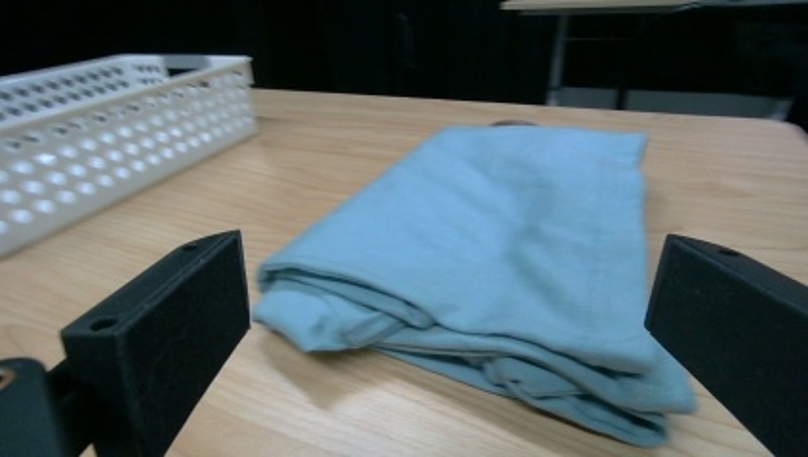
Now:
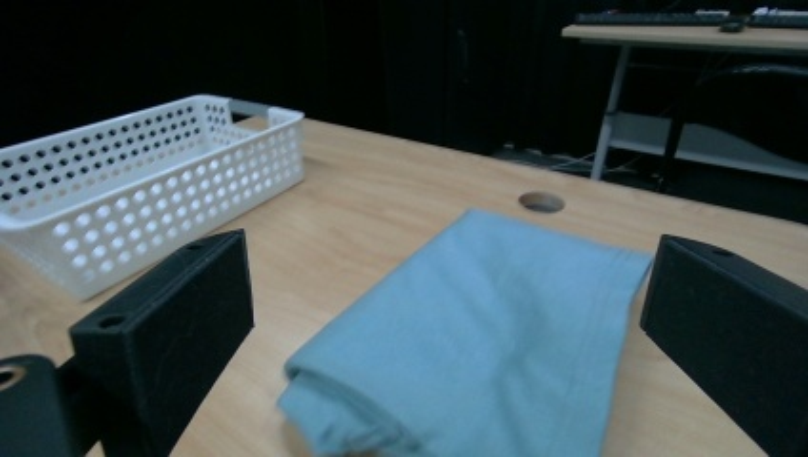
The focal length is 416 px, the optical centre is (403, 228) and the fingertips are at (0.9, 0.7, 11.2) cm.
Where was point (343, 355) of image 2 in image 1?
[330, 249]
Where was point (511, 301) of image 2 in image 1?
[510, 183]
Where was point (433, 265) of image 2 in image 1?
[417, 169]
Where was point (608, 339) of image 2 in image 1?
[626, 192]
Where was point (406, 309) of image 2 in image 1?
[394, 206]
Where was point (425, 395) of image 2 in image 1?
[431, 274]
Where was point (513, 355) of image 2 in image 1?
[524, 226]
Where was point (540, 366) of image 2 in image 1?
[558, 227]
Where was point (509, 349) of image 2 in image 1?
[518, 222]
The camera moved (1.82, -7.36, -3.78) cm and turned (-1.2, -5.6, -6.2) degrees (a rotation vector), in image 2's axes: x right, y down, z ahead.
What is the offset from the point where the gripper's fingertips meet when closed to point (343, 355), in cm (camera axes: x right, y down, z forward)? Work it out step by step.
In image 1: (330, 249)
Lens distortion: small
With the camera's turn undone = (330, 249) rotated by (1.2, 5.6, 6.2) degrees = (370, 234)
Shift in y = 234 - 355 = -121 px
Pixels from centre = 234 - 228 = 6 px
Depth = (focal length * move down - pixels from centre * move ahead) / shift = (416 * (-7.36) - 6 * (-3.78)) / (-121) = (-3061.76 - (-22.68)) / (-121) = -3039.08 / (-121) = 25.1 cm
Right of the camera = (x - centre x) * depth / focal length = (343 - 403) * 25.1 / 416 = -3.6 cm
Down from the camera = (y - centre y) * depth / focal length = (355 - 228) * 25.1 / 416 = 7.7 cm
From the fingertips = (right, down, depth) - fingertips = (-3.6, 7.7, 25.1) - (0.9, 0.7, 11.2) = (-4.5, 7.0, 13.9) cm
Is that point where the fingertips would close? no
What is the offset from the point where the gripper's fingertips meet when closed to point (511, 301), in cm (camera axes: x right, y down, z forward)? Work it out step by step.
In image 1: (510, 183)
Lens distortion: small
With the camera's turn undone = (510, 183) rotated by (1.2, 5.6, 6.2) degrees = (560, 187)
Shift in y = 187 - 301 = -114 px
Pixels from centre = 187 - 228 = -41 px
Depth = (focal length * move down - pixels from centre * move ahead) / shift = (416 * (-7.36) - (-41) * (-3.78)) / (-114) = (-3061.76 - 154.98) / (-114) = -3216.74 / (-114) = 28.2 cm
Right of the camera = (x - centre x) * depth / focal length = (511 - 403) * 28.2 / 416 = 7.3 cm
Down from the camera = (y - centre y) * depth / focal length = (301 - 228) * 28.2 / 416 = 4.9 cm
From the fingertips = (right, down, depth) - fingertips = (7.3, 4.9, 28.2) - (0.9, 0.7, 11.2) = (6.4, 4.2, 17.0) cm
Is that point where the fingertips would close? no
